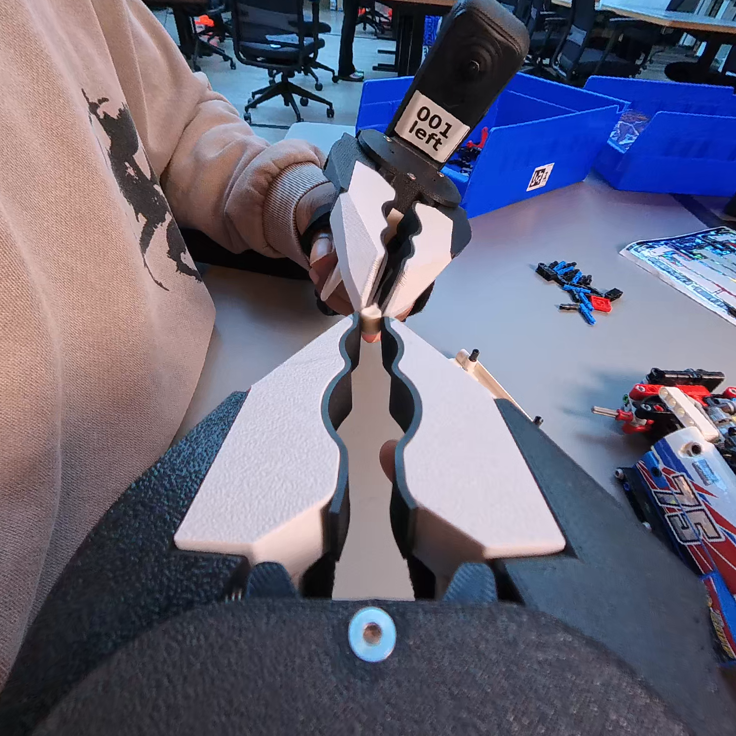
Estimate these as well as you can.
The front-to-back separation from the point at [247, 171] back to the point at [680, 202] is 227 mm.
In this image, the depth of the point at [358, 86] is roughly 3568 mm.
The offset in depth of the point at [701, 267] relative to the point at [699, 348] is 78 mm.
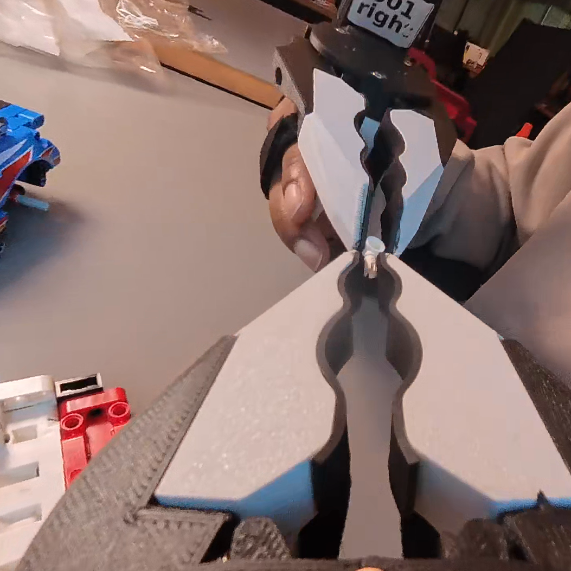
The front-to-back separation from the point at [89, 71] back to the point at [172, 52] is 94 mm.
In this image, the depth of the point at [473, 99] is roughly 1285 mm.
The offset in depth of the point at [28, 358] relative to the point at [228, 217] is -155 mm.
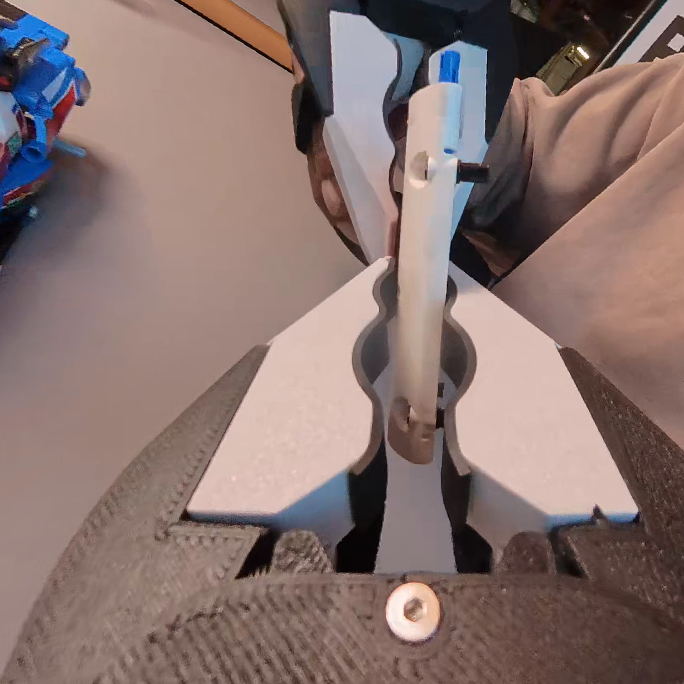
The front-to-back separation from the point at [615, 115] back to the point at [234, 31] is 231 mm.
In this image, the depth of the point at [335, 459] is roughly 75 mm.
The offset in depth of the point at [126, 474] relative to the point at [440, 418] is -132 mm.
